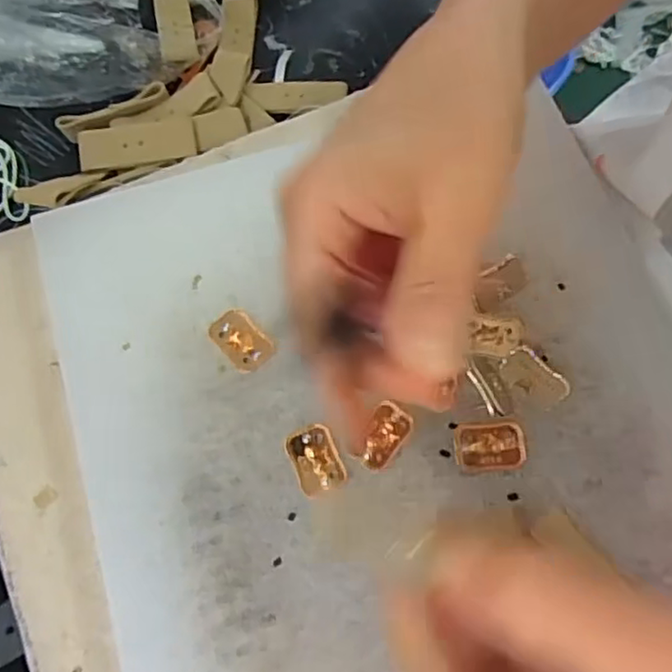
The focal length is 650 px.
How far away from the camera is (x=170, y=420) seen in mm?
264

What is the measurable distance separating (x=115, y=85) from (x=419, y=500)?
282mm

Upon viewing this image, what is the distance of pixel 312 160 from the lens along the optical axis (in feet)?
0.636

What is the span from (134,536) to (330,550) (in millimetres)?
75

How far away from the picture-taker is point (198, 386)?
10.55 inches

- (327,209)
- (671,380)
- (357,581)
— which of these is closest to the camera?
(327,209)

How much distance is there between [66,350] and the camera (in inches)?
10.62

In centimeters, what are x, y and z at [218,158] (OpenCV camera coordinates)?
(-6.1, -9.2, 33.0)

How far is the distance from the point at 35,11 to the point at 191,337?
0.229 meters

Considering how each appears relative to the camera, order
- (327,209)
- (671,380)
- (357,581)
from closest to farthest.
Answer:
1. (327,209)
2. (357,581)
3. (671,380)

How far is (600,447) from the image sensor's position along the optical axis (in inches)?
10.30

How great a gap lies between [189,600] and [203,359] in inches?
3.66

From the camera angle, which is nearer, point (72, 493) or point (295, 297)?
point (295, 297)

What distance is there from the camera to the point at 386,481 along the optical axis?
25.6cm

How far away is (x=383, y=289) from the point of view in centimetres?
19.4

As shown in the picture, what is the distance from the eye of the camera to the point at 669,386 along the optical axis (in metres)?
0.268

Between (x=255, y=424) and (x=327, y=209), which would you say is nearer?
(x=327, y=209)

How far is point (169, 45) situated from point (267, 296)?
0.180 meters

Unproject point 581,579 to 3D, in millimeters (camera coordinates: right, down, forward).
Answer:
(56, 55, 149)

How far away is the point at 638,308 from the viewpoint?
0.281 m

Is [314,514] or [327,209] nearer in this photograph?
[327,209]

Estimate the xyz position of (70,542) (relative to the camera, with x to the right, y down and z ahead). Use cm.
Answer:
(-10.9, 8.5, 26.7)

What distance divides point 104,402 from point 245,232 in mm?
95
